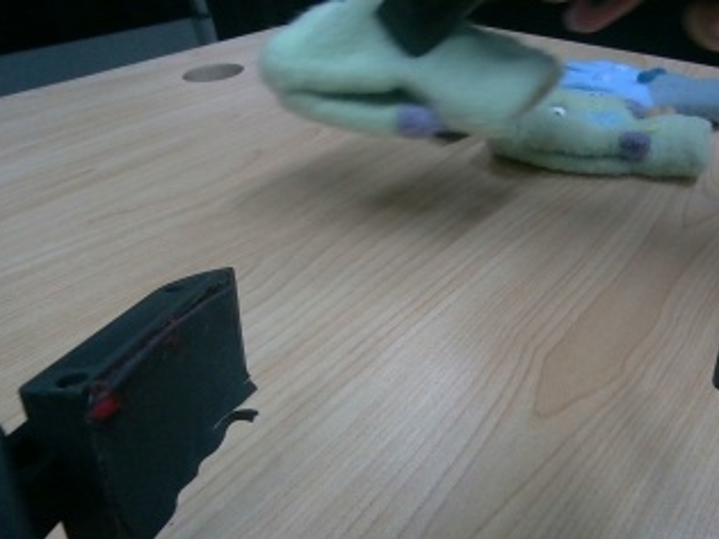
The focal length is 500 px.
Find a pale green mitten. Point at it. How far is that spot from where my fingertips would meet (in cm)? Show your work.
Where the fingertips would meet: pixel (475, 307), depth ≈ 11.4 cm
Pale green mitten: pixel (341, 74), depth ≈ 19.7 cm
Forward = object depth − fingertip depth = 19.7 − 11.4 = 8.3 cm
Right of the fingertips ≈ -4.6 cm
Down from the fingertips ≈ -8.7 cm
Distance = √(forward² + right² + down²) = √(8.3² + (-4.6)² + (-8.7)²) = 12.9 cm
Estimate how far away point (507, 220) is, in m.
0.233
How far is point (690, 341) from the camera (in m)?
0.172
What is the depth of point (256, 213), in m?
0.242
